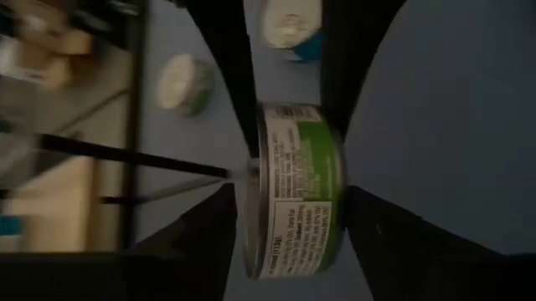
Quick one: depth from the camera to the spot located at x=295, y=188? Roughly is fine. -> Roughly 0.10 meters
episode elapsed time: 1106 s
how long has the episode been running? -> 1106 s
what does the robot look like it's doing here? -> It seems to be picking up or holding an object with its gripper.
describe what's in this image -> A dim wrist-camera view of dark gripper fingers around a can with a white and green label, with a couple of blurry containers on a bluish surface behind it.
